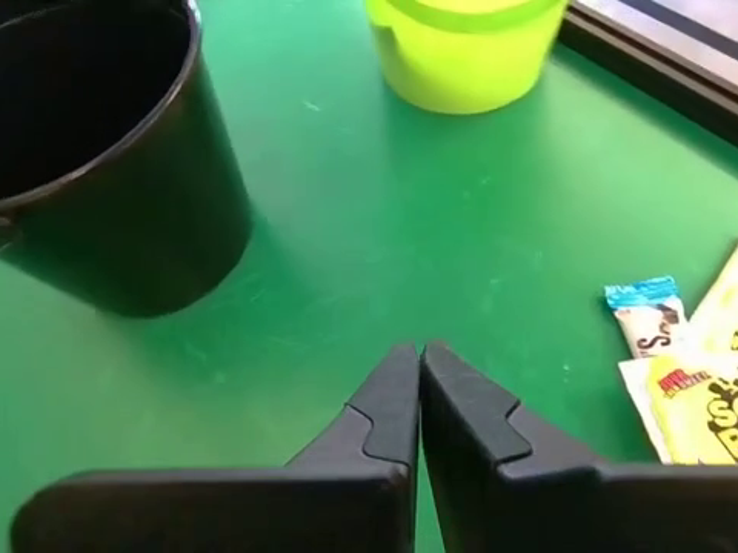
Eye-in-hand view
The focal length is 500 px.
spatial distance the point at (466, 489) to the point at (209, 269) (cm): 21.6
sensor-to-point at (394, 225) distance (cm): 28.1
the point at (466, 489) camera range (cm): 6.9
camera range to the point at (131, 237) (cm): 20.3
the point at (512, 198) range from camera (cm): 28.0
the point at (209, 269) distance from lens (cm): 26.0
depth to the point at (159, 340) (cm): 26.1
